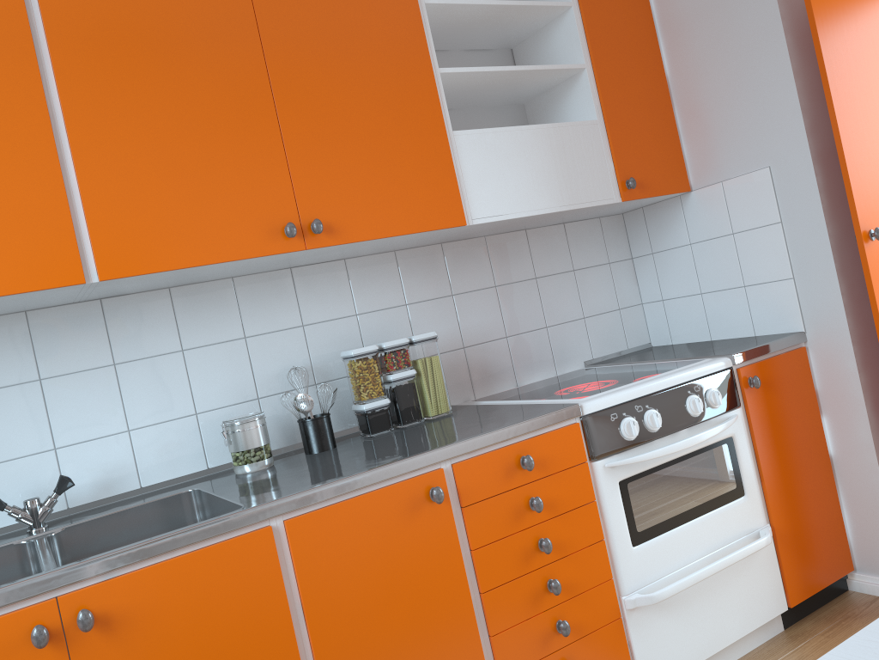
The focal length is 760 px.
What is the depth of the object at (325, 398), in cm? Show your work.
Endpoints: (326, 382), (327, 413)
Physical size ≈ 8.7 cm
Apparent size = √((327 − 326)² + (413 − 382)²) = 31 px
Depth = focal length × physical size ÷ apparent size = 760 × 8.7 ÷ 31 = 213.3 cm
